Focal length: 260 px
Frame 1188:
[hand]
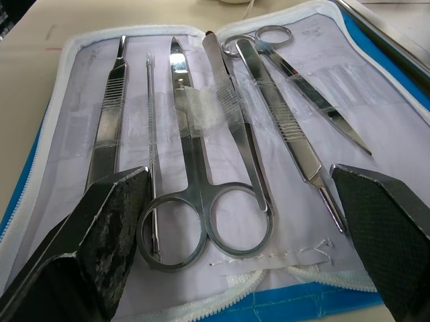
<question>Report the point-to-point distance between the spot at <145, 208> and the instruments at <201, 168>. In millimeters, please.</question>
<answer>28 millimeters</answer>
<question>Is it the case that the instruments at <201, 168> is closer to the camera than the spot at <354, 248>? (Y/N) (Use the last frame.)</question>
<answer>N</answer>
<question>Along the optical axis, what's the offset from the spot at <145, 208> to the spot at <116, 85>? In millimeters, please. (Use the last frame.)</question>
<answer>51 millimeters</answer>
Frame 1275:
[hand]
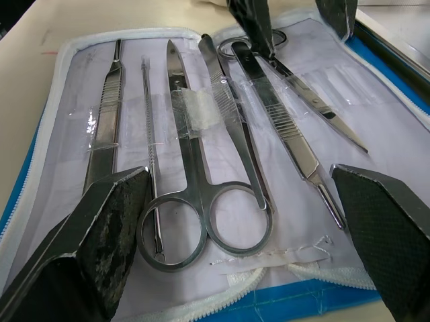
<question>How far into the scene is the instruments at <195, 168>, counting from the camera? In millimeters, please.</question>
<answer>109 millimeters</answer>
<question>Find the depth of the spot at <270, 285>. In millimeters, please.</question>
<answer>82 millimeters</answer>
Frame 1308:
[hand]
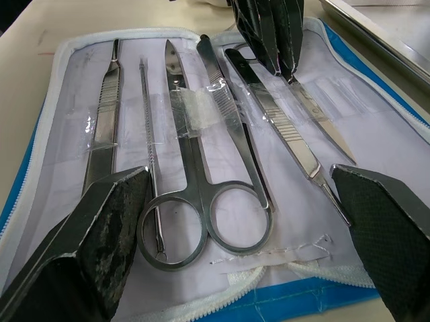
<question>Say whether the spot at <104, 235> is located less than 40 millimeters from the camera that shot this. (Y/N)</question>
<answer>N</answer>
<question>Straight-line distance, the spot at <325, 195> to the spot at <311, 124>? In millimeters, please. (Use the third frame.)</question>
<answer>41 millimeters</answer>
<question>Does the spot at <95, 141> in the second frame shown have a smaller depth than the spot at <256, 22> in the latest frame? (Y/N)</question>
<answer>Y</answer>
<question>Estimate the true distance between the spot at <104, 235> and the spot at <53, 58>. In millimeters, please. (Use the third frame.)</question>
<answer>154 millimeters</answer>
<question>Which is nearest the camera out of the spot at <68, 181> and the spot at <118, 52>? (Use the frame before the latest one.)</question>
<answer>The spot at <68, 181></answer>
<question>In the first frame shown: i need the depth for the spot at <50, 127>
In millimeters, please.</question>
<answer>122 millimeters</answer>
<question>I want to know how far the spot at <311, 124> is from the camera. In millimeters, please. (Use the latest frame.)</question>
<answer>127 millimeters</answer>
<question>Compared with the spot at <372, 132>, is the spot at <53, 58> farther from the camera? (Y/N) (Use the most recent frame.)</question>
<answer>Y</answer>
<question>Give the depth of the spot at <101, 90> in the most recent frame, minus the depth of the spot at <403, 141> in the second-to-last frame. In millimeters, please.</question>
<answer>28 millimeters</answer>
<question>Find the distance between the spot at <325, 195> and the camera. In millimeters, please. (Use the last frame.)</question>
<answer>100 millimeters</answer>
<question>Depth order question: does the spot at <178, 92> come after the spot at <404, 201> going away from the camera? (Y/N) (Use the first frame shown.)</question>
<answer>Y</answer>
